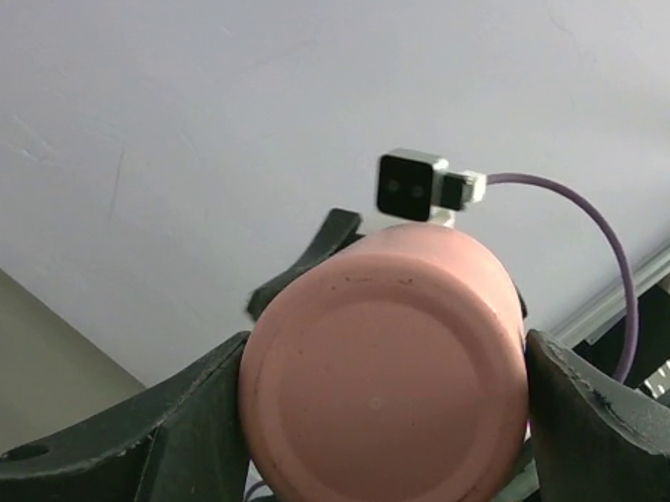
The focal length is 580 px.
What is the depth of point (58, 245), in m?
0.72
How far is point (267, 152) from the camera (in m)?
0.74
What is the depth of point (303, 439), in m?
0.12
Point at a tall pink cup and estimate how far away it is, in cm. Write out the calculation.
Location: (384, 381)
Endpoints: (239, 384), (526, 384)
Apparent size = 526 - 239 = 287 px
True size ≈ 5.8 cm
Distance from the camera = focal length * true size / apparent size = 580 * 5.8 / 287 = 11.7 cm
